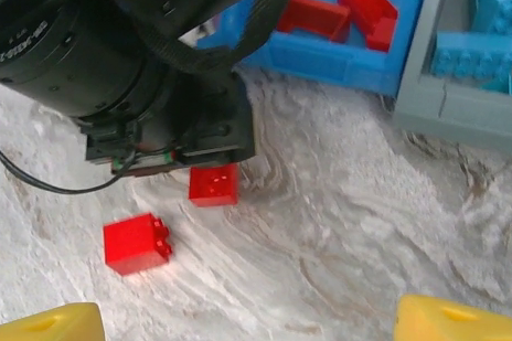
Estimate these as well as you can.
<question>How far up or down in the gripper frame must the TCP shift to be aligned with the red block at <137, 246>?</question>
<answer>Go 12.0 cm down.</answer>
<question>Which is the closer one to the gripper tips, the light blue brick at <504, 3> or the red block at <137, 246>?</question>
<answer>The red block, it's closer.</answer>
